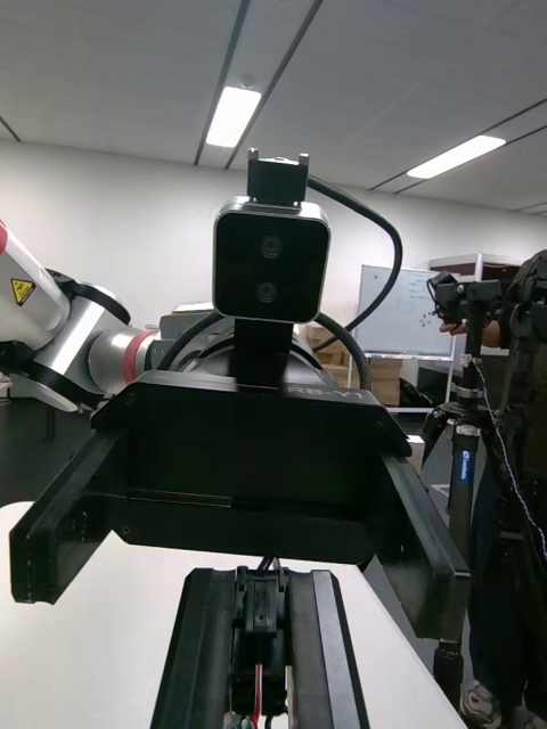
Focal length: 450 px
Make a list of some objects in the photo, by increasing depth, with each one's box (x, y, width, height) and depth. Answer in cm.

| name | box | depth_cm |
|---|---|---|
| black camera tripod | [423, 273, 78, 434] | 89.9 |
| fluorescent ceiling light | [206, 87, 55, 61] | 360.5 |
| fluorescent ceiling light | [407, 136, 99, 43] | 407.7 |
| whiteboard | [356, 265, 96, 93] | 465.9 |

